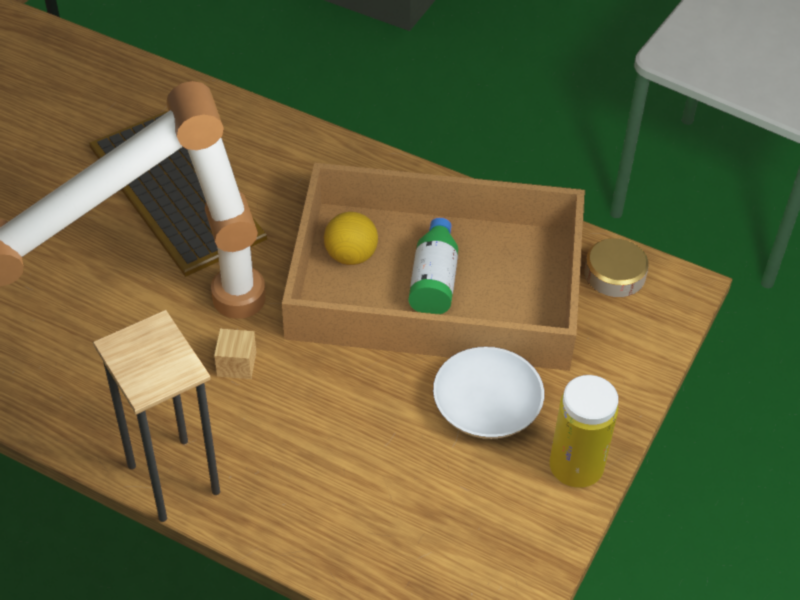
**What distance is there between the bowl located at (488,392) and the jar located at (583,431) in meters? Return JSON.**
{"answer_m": 0.21}

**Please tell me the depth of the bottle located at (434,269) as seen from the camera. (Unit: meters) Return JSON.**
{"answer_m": 1.88}

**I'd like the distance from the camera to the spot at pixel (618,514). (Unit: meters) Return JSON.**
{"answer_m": 2.77}

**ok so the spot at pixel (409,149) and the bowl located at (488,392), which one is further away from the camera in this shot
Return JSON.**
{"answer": "spot at pixel (409,149)"}

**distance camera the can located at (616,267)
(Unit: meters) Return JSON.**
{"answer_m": 1.93}

